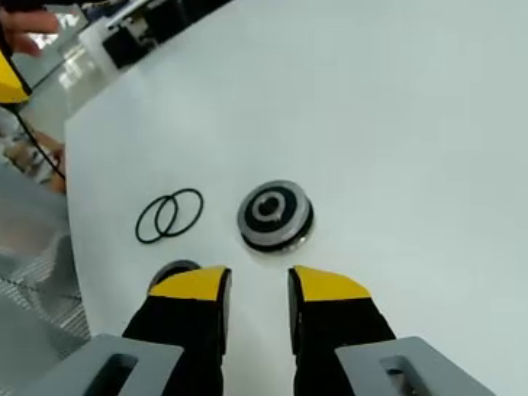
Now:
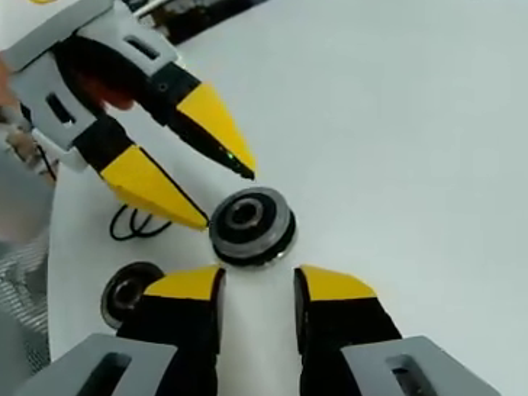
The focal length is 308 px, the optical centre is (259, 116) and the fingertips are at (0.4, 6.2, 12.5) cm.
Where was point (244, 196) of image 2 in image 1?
[267, 190]
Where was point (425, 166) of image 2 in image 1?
[421, 150]
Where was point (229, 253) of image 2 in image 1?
[257, 241]
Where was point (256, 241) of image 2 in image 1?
[280, 230]
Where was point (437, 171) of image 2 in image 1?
[432, 155]
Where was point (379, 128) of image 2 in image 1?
[376, 116]
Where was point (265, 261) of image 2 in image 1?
[291, 246]
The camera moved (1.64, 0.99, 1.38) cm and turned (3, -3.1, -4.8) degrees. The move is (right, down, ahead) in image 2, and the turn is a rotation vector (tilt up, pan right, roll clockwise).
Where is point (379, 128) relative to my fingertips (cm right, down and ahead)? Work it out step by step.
Same point in image 1: (376, 116)
Lens distortion: small
Without the rotation = (376, 116) rotated by (-3, 3.1, 4.8) degrees = (395, 143)
Shift in x = 395 - 379 = 16 px
Pixels from centre = 395 - 259 = 136 px
Depth = (focal length * move right - pixels from centre * move ahead) / shift = (308 * 1.64 - 136 * 1.38) / 16 = (505.12 - 187.68) / 16 = 317.44 / 16 = 19.8 cm
Right of the camera: about 8.2 cm
Down from the camera: about 0.8 cm
From the fingertips = (right, down, depth) - fingertips = (8.2, 0.8, 19.8) - (0.4, 6.2, 12.5) = (7.8, -5.4, 7.3) cm
Between the fingers? no
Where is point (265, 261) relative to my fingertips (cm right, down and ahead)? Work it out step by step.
Same point in image 1: (291, 246)
Lens distortion: large, but it mostly cancels out here
Without the rotation = (291, 246) rotated by (-3, 3.1, 4.8) degrees = (297, 269)
Shift in x = 297 - 265 = 32 px
Pixels from centre = 297 - 259 = 38 px
Depth = (focal length * move right - pixels from centre * move ahead) / shift = (308 * 1.64 - 38 * 1.38) / 32 = (505.12 - 52.44) / 32 = 452.68 / 32 = 14.1 cm
Right of the camera: about 0.3 cm
Down from the camera: about 7.1 cm
From the fingertips = (right, down, depth) - fingertips = (0.3, 7.1, 14.1) - (0.4, 6.2, 12.5) = (-0.1, 0.9, 1.6) cm
Between the fingers? no
